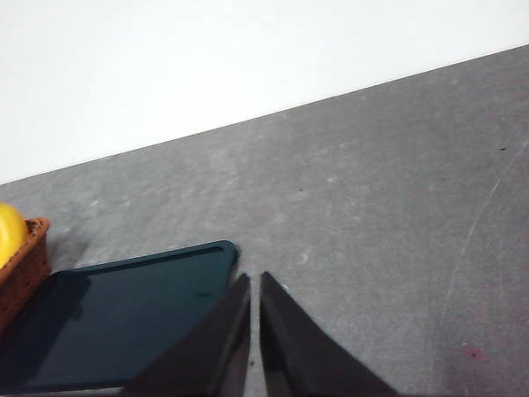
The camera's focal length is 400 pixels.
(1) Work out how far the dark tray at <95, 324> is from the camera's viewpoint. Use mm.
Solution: 413
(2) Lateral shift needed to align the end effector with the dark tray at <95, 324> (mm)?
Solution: 162 left
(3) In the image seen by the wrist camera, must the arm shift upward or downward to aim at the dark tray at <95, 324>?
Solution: down
